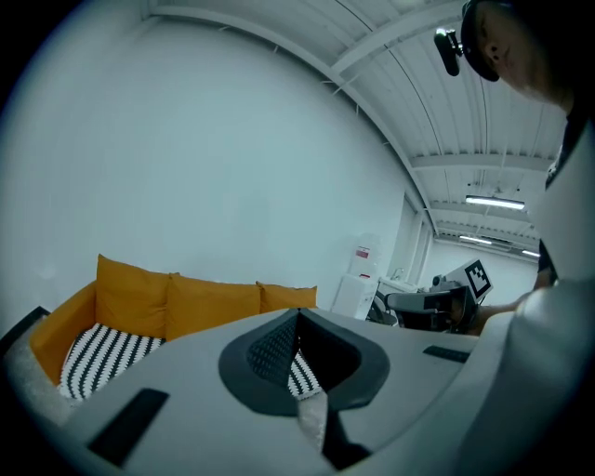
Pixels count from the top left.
The depth of the spot at pixel (357, 173) is 1.38 m.
When the spot at pixel (371, 218) and the spot at pixel (350, 176) are compared by distance to the camera, the closer is the spot at pixel (350, 176).
Seen from the camera, the spot at pixel (344, 204) lies at a depth of 1.34 m.
